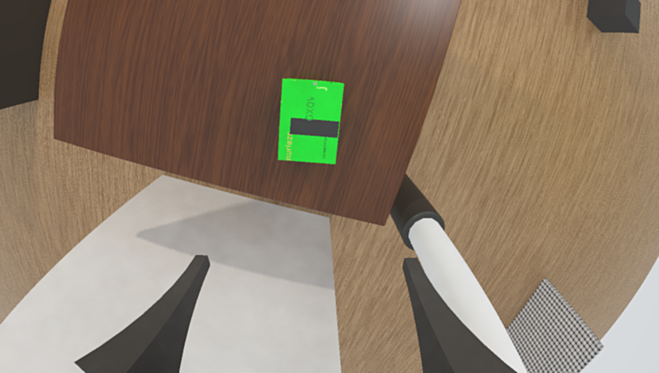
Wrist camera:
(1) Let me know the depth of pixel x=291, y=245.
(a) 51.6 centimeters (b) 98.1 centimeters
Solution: (b)
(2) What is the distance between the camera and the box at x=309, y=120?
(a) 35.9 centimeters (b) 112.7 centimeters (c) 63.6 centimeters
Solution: (a)
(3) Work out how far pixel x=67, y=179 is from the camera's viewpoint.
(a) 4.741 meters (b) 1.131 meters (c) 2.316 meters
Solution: (b)
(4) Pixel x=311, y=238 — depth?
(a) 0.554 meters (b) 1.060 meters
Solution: (b)
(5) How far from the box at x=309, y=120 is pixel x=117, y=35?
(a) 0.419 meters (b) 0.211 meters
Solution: (a)
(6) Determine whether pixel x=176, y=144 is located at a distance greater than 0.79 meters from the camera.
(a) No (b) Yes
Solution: (a)
